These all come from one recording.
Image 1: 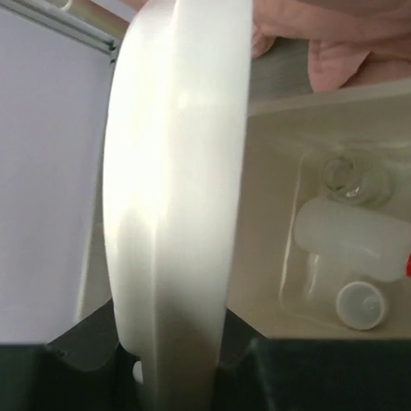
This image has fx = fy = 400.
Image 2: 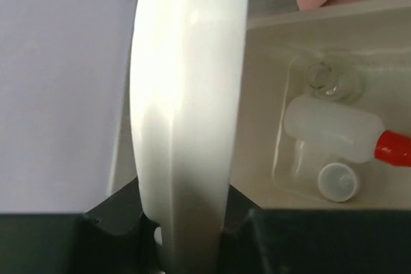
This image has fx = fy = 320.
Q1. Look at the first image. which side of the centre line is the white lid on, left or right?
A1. right

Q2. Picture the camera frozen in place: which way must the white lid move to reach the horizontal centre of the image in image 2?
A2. left

